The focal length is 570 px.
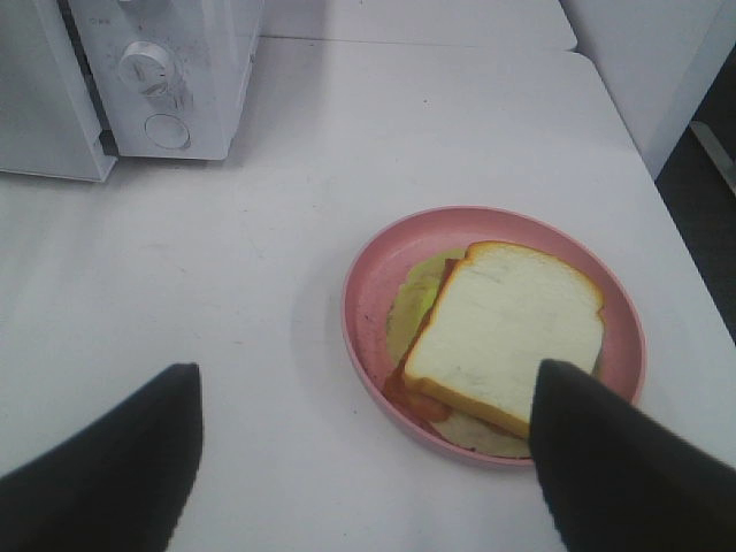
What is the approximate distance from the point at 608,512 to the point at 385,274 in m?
0.35

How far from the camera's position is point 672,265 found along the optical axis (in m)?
0.48

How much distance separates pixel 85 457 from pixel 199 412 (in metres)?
0.04

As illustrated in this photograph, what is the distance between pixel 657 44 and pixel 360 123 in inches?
11.64

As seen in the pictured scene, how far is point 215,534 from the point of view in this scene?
326mm

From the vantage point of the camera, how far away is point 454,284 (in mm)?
388

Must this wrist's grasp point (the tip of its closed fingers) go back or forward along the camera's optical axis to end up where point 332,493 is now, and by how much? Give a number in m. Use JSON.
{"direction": "forward", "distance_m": 0.222}

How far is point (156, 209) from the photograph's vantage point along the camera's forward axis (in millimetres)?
489

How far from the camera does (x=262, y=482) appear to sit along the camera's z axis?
1.134 ft

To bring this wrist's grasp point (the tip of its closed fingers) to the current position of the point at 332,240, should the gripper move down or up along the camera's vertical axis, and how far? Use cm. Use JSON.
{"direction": "up", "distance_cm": 4.2}

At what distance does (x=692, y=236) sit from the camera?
1.54 meters

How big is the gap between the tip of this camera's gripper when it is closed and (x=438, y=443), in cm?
24.3

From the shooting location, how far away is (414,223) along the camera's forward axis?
1.495 ft

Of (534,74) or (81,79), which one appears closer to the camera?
(81,79)

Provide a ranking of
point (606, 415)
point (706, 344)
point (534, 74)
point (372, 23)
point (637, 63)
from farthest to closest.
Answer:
point (372, 23) > point (534, 74) > point (637, 63) > point (706, 344) > point (606, 415)

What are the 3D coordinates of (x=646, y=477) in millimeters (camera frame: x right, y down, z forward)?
(38, 31, 79)

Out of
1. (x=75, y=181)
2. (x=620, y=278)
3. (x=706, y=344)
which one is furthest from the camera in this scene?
(x=75, y=181)

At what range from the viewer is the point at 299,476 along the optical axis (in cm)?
34.8

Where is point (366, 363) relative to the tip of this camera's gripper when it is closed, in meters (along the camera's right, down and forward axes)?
(-0.001, 0.043, 0.268)

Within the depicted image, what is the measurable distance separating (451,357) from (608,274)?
15.4cm

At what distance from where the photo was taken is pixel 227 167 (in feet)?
1.74

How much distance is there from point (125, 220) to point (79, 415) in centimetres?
17.3

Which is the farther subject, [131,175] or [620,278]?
[131,175]

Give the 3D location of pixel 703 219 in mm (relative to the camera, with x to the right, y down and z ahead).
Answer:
(920, -95, 1592)

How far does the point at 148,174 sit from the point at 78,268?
0.371 ft

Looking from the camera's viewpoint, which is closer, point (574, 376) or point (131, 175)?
point (574, 376)

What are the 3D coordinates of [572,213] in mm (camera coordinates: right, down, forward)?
(181, -36, 512)
